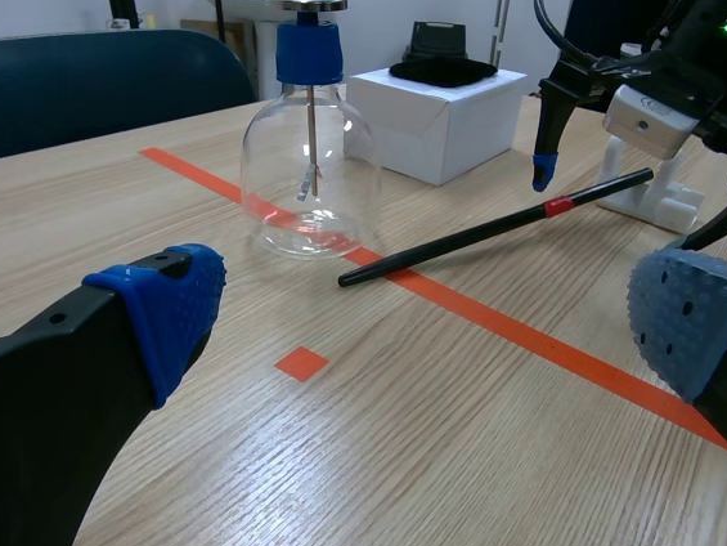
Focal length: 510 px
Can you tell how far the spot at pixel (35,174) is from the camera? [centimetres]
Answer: 43.1
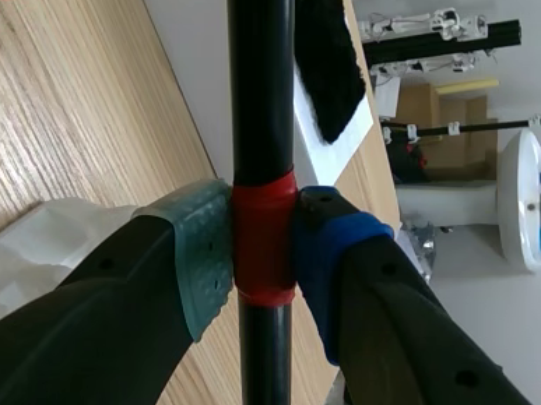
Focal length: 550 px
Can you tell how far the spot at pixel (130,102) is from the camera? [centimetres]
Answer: 31.7
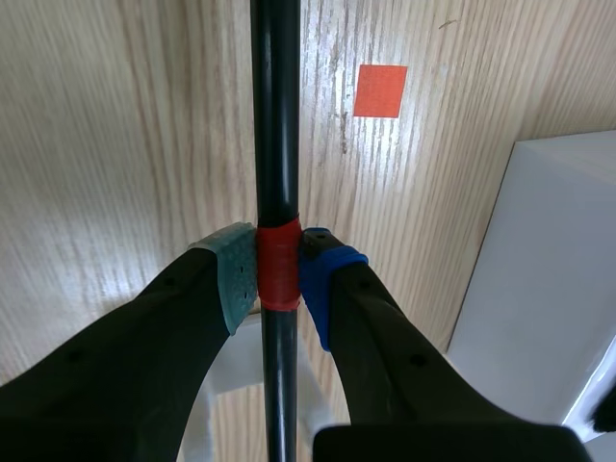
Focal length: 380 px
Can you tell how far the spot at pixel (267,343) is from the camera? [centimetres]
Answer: 11.1
